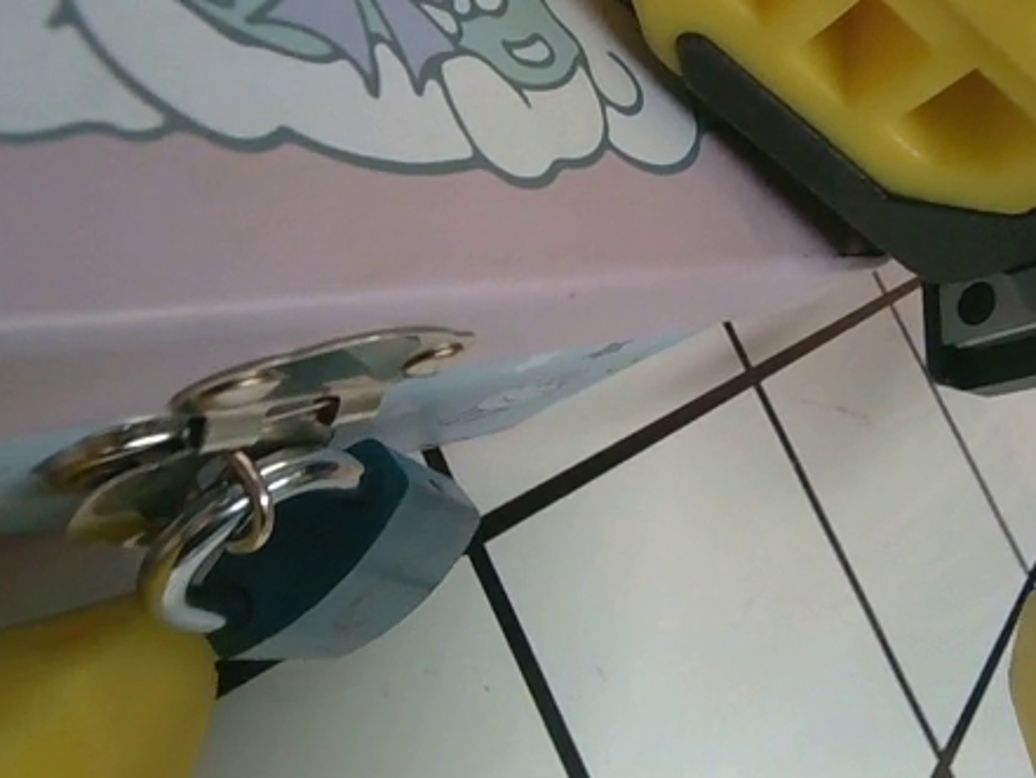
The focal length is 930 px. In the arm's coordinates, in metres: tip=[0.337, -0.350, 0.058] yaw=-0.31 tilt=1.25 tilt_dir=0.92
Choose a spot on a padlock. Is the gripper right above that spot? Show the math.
Padlock: at (334, 551)
Spot straight below the gripper: (352, 715)
Error right in the image ≈ -0.026 m
Error up in the image ≈ 0.004 m
Image right, in the arm's axes = (cos(yaw), sin(yaw)) = (cos(-0.31), sin(-0.31)) = (0.952, -0.305)
Image up, in the arm's axes = (-sin(yaw), cos(yaw)) = (0.305, 0.952)
Move = error right * image right + error up * image up = -0.026 * (0.952, -0.305) + 0.004 * (0.305, 0.952) = (-0.024, 0.012) m
Goal = tip + move = (0.337, -0.350) + (-0.024, 0.012) = (0.313, -0.338) m
Distance to move = sqrt((-0.024)^2 + 0.012^2) = 0.027 m
Lined up (within 0.02 m)? 0.027 >= 0.02, so no
